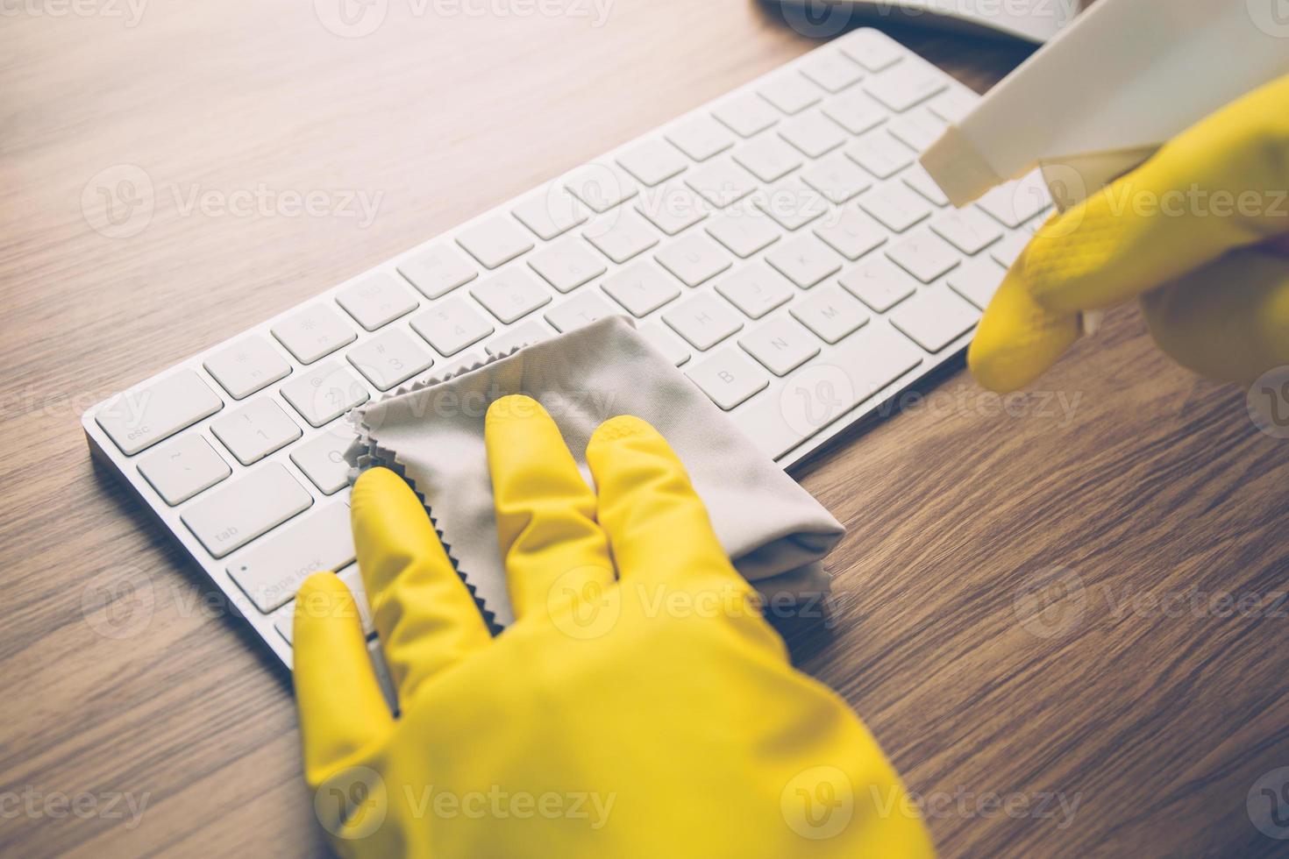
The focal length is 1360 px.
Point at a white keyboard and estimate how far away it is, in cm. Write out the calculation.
Pixel: (639, 238)
Edge pixels: (121, 478), (1042, 184)
Size in pixels = √((1042 − 121)² + (478 − 184)²) = 967 px
Actual size ≈ 28.5 cm
Depth = focal length × actual size ÷ size in pixels = 1360 × 28.5 ÷ 967 = 40.1 cm
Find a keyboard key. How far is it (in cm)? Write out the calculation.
Pixel: (828, 389)
Edge pixels: (749, 436), (907, 340)
Size in pixels = √((907 − 749)² + (436 − 340)²) = 185 px
Actual size ≈ 5.2 cm
Depth = focal length × actual size ÷ size in pixels = 1360 × 5.2 ÷ 185 = 38.2 cm
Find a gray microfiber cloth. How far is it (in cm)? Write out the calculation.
Pixel: (579, 405)
Edge pixels: (359, 408), (842, 528)
Size in pixels = √((842 − 359)² + (528 − 408)²) = 498 px
Actual size ≈ 12.5 cm
Depth = focal length × actual size ÷ size in pixels = 1360 × 12.5 ÷ 498 = 34.1 cm
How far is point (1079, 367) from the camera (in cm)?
40.4
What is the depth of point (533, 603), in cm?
31.2
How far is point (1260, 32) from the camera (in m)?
0.326
